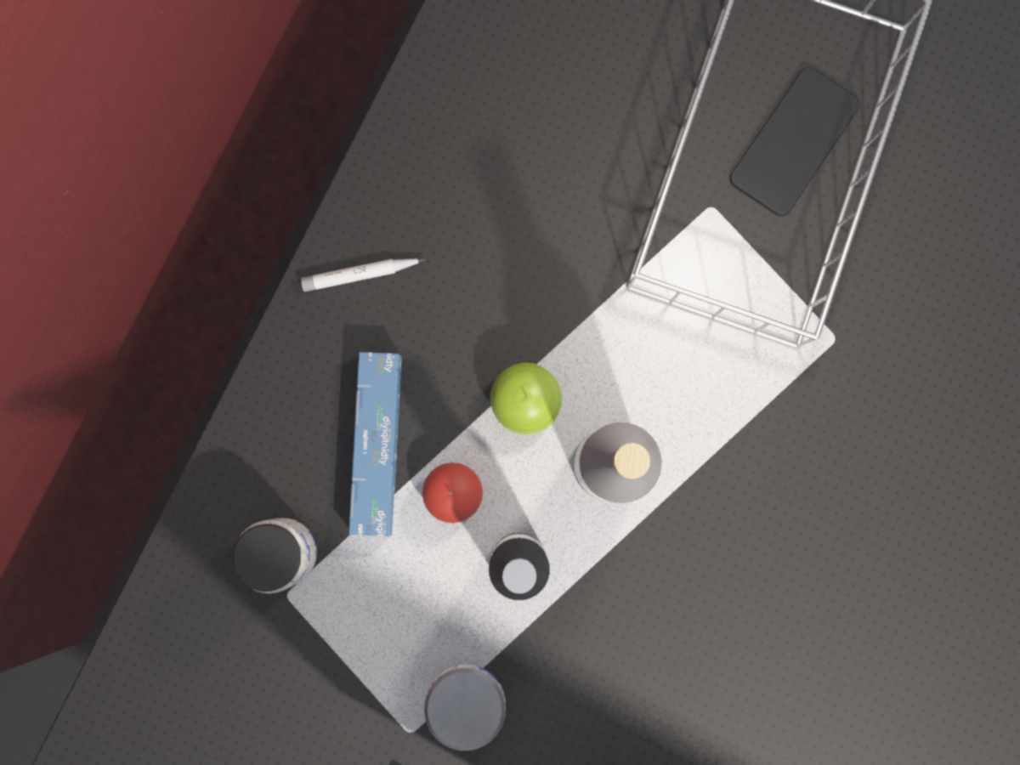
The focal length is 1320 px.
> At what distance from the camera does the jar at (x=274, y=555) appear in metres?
It's 1.32m away.
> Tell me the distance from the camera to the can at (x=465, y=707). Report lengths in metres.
The camera is 1.37m from the can at (x=465, y=707).
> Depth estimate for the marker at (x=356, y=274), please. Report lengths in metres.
It's roughly 1.43m from the lens.
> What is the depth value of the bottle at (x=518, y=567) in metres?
Around 1.19m.
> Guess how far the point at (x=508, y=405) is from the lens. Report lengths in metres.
Maybe 1.36m.
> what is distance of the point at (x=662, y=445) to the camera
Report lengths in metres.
It's about 1.43m away.
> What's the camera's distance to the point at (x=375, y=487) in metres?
Maybe 1.39m.
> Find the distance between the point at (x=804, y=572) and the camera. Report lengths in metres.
I'd estimate 1.42m.
